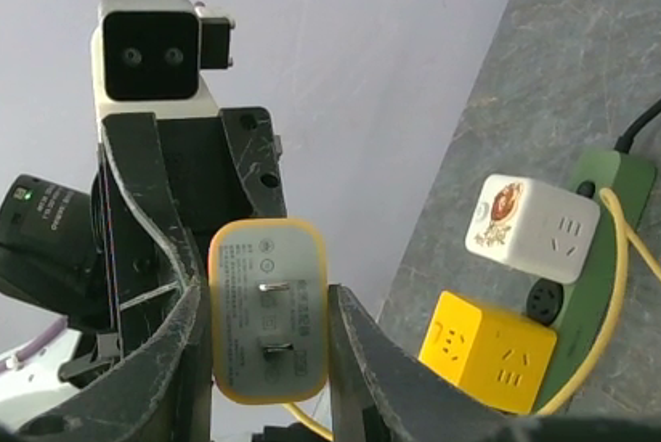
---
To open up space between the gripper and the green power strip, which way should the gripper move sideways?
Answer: left
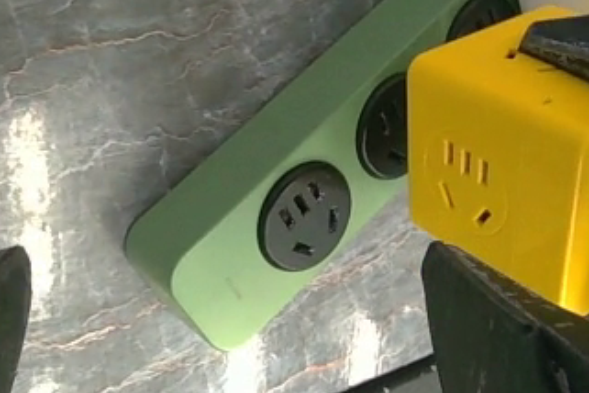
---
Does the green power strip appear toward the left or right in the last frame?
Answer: left
